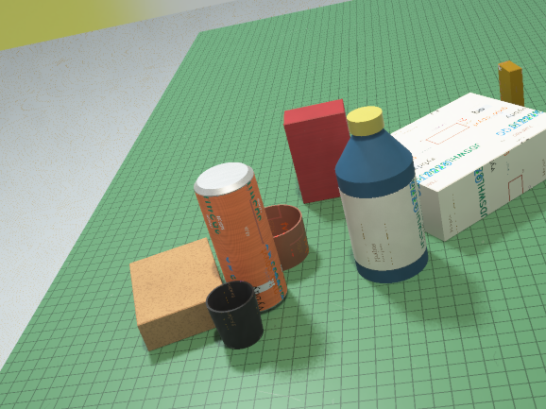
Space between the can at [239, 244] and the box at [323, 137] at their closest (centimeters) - 13.9 centimeters
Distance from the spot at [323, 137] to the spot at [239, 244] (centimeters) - 20.2 centimeters
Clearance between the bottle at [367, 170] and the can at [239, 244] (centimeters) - 6.8 centimeters
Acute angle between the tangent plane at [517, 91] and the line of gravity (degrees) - 0°
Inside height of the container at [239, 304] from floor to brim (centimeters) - 4.2 centimeters
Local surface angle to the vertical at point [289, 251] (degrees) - 2°
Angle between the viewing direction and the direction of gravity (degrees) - 61°
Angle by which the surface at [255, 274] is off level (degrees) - 90°
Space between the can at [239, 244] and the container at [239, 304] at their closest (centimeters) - 0.4 centimeters
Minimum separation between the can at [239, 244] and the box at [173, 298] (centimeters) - 0.4 centimeters
